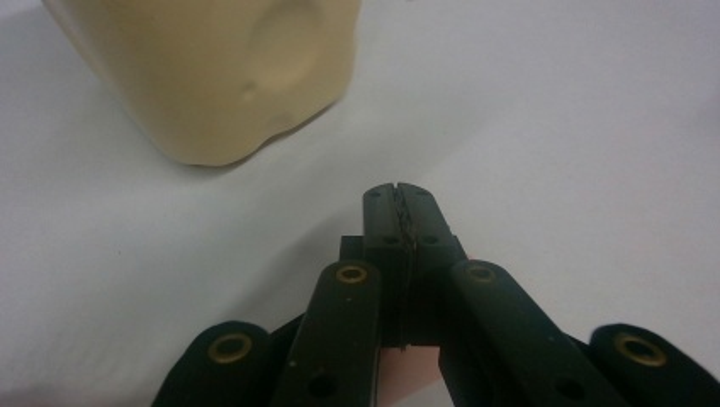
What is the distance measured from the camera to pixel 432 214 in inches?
3.61

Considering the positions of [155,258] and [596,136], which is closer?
[155,258]

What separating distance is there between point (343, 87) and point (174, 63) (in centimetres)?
7.4

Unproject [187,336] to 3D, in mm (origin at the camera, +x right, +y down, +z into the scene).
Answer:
(-52, 40, 111)

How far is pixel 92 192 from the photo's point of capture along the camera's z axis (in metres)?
0.130

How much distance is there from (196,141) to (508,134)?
0.125m

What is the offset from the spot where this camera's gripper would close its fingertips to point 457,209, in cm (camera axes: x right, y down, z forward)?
(2.8, -0.5, 2.7)

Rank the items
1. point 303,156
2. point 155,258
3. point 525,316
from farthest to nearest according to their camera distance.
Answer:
point 303,156 > point 155,258 > point 525,316

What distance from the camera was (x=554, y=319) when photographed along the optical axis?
0.407ft

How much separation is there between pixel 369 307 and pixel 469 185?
0.317 ft

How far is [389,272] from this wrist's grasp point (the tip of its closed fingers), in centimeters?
3.5

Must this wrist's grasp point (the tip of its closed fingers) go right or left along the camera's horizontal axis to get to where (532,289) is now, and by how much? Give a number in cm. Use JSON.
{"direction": "right", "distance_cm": 5.1}

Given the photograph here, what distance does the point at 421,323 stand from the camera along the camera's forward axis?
0.081m

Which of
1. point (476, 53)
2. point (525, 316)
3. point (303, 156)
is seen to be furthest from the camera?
point (476, 53)

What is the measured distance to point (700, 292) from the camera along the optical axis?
5.26 inches

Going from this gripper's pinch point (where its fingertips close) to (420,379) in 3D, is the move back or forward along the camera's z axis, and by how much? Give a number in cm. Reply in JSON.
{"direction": "back", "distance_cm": 1.9}

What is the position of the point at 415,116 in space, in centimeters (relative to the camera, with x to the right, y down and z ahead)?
(2.4, -3.8, 16.0)

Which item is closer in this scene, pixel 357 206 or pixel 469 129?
pixel 357 206

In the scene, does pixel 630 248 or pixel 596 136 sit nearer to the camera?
pixel 630 248

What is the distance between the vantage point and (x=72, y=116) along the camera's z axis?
14.4 centimetres

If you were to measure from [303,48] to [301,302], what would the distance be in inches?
3.16

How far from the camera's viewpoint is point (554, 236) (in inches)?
5.47

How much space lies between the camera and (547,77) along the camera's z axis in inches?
7.05

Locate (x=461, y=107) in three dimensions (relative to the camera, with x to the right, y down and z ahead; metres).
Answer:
(0.045, -0.043, 0.165)

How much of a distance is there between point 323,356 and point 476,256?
9.2 cm

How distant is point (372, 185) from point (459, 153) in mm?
40

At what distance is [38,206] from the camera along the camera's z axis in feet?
0.413
